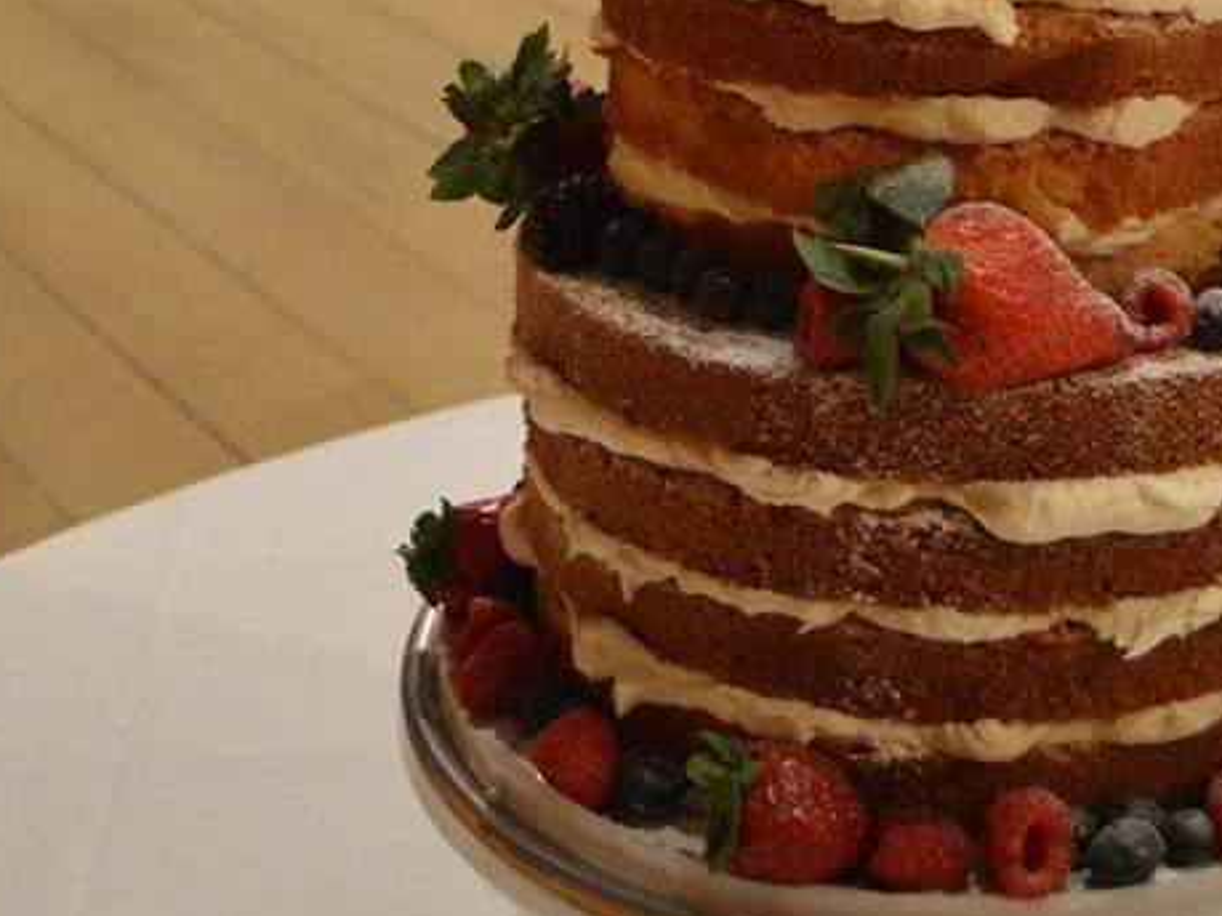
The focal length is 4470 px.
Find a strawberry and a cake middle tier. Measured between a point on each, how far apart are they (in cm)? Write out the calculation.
Strawberry: pixel (1015, 304), depth ~ 120.0 cm
Cake middle tier: pixel (962, 49), depth ~ 121.2 cm
Gap in the image plane ~ 7.1 cm
Depth gap = 121.2 - 120.0 = 1.2 cm
Distance = sqrt(gap in the image plane**2 + depth gap**2) = sqrt(7.1**2 + 1.2**2) = 7.2 cm
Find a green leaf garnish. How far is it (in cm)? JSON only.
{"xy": [512, 129], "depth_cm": 134.2}
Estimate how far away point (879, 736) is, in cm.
125.5
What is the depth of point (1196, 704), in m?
1.27
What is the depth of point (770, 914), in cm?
122.7
